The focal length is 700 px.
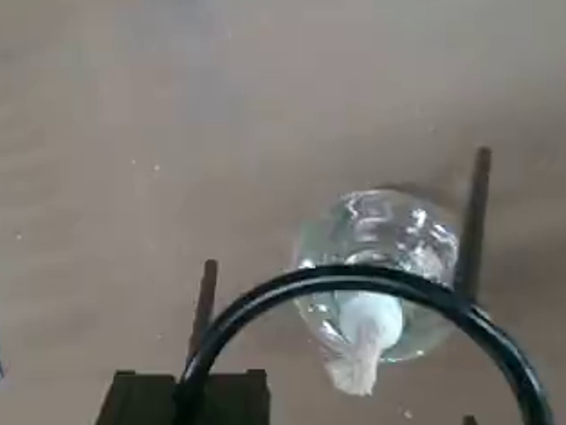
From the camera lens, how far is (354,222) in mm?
347

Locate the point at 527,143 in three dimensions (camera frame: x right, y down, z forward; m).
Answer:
(0.112, -0.032, 0.328)

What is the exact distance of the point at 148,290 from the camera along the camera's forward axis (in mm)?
378

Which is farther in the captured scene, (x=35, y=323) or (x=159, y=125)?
(x=35, y=323)

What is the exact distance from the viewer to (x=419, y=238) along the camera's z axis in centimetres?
34.1

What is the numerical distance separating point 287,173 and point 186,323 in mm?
101

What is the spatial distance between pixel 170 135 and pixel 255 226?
0.06m

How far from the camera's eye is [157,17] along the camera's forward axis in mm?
345

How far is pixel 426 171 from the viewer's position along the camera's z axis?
339mm

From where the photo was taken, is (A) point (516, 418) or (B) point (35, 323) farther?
(B) point (35, 323)

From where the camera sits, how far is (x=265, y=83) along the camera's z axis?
0.34m

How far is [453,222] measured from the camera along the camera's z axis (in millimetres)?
342

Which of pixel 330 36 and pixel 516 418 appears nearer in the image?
pixel 330 36

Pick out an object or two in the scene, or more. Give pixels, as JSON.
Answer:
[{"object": "ring", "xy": [518, 386]}, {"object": "burner", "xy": [370, 323]}]

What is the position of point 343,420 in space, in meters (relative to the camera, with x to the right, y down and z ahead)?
(0.031, 0.110, 0.374)

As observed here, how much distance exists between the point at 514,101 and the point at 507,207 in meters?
0.05

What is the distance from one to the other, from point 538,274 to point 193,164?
6.94 inches

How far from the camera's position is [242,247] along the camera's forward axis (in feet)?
1.19
